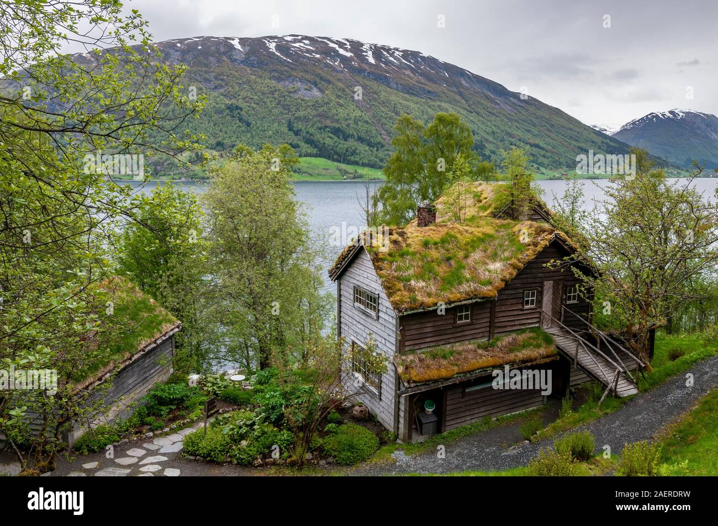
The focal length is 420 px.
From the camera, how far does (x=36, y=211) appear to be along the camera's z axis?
8.80 m

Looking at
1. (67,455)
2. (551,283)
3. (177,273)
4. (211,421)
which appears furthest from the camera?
(177,273)

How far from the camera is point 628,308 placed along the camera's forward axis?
18.3 metres

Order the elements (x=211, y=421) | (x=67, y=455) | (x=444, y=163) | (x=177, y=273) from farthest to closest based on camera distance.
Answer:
(x=444, y=163)
(x=177, y=273)
(x=211, y=421)
(x=67, y=455)

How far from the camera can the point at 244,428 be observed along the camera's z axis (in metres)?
15.7

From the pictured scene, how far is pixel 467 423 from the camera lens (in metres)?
18.0

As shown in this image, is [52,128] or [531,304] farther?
[531,304]

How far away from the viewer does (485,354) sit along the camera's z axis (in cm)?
1762

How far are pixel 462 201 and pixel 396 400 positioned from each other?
43.8ft

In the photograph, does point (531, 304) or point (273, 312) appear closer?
point (531, 304)

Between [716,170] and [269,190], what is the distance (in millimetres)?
21665

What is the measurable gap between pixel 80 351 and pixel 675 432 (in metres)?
18.6

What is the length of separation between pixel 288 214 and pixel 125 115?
1941 centimetres

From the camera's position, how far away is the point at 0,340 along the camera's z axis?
745 centimetres

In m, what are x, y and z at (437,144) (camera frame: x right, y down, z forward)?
(7.17, -10.89, 38.66)

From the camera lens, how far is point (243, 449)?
14781 mm

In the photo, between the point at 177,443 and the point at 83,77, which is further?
the point at 177,443

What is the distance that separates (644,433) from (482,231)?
10.2m

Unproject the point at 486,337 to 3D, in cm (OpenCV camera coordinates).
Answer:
(554, 323, 1825)

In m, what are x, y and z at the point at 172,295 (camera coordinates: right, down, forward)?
(-10.64, 1.86, 24.05)

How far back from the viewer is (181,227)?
10.0m

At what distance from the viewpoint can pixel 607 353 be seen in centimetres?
2006

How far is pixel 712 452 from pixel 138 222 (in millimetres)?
15294
